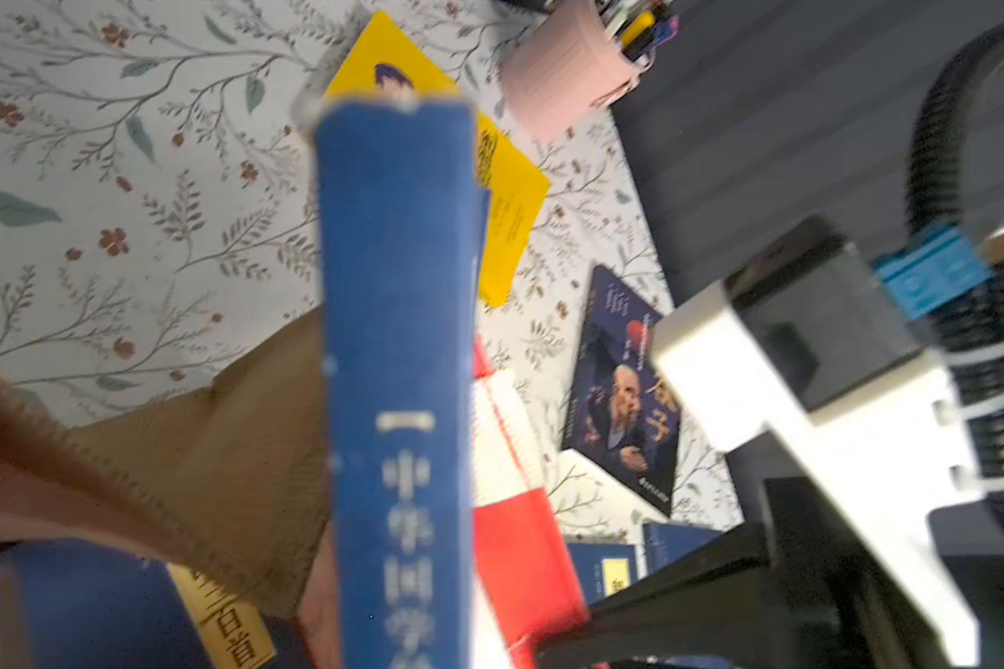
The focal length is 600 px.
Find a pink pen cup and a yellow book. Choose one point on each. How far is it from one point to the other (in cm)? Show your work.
Pink pen cup: pixel (566, 72), depth ≈ 56.2 cm
Yellow book: pixel (387, 61), depth ≈ 49.8 cm
Offset across the image ≈ 16.6 cm
Depth offset = 56.2 - 49.8 = 6.4 cm
Straight-line distance = sqrt(offset across the image^2 + depth offset^2) = sqrt(16.6^2 + 6.4^2) = 17.8 cm
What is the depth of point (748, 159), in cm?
65.0
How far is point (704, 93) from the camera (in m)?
0.672
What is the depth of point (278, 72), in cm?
44.8
